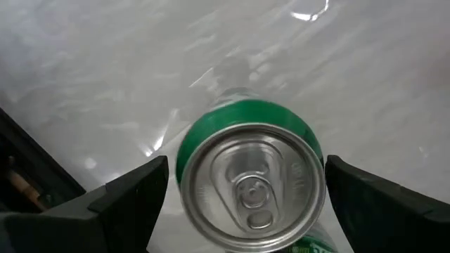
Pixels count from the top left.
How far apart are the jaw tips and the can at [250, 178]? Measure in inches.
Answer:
approx. 0.5 in
